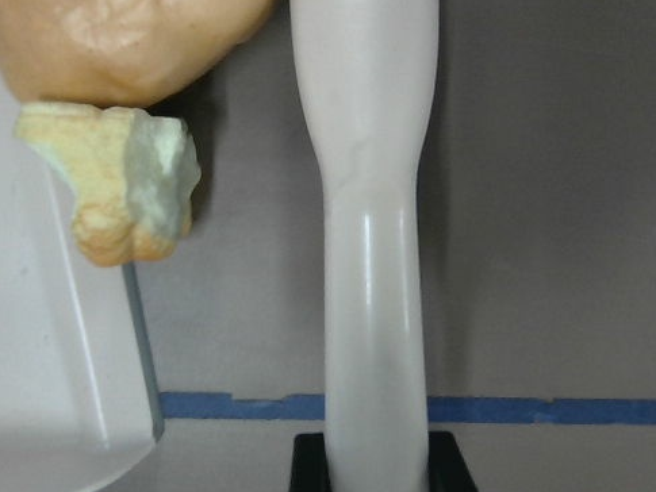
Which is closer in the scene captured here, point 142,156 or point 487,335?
point 142,156

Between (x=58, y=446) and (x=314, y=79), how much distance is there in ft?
0.556

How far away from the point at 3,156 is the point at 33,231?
2.8 centimetres

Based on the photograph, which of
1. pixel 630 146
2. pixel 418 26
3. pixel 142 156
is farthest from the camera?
pixel 630 146

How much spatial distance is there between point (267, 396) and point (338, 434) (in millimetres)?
92

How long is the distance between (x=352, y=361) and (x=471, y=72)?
0.385ft

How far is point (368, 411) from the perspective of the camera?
0.461ft

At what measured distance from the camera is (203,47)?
0.562ft

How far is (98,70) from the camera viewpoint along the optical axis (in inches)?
6.73

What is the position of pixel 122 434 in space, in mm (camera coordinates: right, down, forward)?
(-76, 70, 232)

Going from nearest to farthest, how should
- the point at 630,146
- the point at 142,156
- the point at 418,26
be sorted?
the point at 418,26 → the point at 142,156 → the point at 630,146

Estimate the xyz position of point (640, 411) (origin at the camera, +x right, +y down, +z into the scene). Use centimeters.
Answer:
(11.5, 6.1, 23.1)

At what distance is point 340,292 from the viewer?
0.147 metres

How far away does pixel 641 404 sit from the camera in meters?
0.230

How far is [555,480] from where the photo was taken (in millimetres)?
235

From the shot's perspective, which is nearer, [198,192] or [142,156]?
[142,156]

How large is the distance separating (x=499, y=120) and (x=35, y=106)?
14.6 cm

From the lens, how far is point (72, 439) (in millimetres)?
232

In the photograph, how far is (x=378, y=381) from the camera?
0.463 feet

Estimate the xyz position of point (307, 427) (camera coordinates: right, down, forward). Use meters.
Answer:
(-0.007, 0.067, 0.232)

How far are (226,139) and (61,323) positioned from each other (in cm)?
8.9

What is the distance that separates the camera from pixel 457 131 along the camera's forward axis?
0.706 feet

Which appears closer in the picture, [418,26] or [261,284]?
[418,26]
